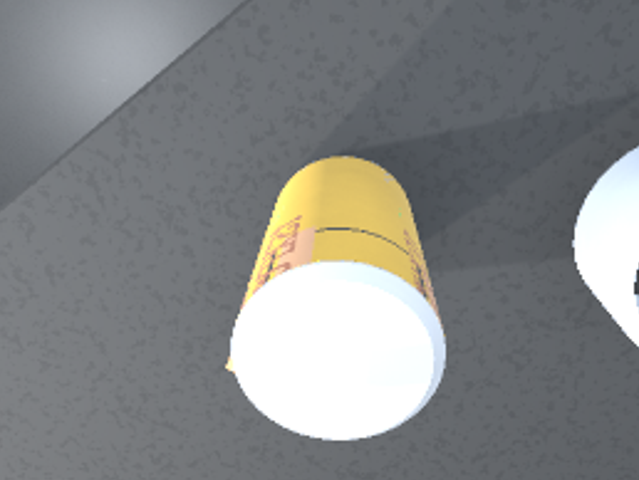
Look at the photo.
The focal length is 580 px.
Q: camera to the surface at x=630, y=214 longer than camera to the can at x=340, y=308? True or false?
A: True.
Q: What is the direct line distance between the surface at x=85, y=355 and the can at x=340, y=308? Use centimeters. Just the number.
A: 21.5
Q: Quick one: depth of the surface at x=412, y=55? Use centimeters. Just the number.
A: 25.4
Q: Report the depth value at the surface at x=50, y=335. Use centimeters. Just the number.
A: 31.8
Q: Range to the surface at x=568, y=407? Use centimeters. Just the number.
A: 32.0
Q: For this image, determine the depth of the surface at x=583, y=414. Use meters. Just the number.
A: 0.321
